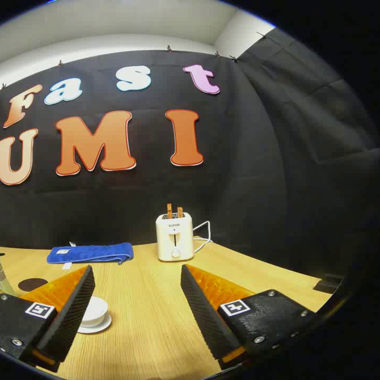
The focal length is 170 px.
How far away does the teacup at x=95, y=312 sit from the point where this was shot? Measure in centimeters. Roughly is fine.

16

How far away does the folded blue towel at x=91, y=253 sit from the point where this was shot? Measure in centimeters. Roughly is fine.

50

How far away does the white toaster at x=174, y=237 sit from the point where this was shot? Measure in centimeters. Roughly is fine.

53

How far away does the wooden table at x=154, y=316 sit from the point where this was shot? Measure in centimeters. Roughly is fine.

22

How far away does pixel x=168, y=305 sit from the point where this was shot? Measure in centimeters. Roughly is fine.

27

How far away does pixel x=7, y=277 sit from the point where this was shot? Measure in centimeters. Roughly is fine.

20

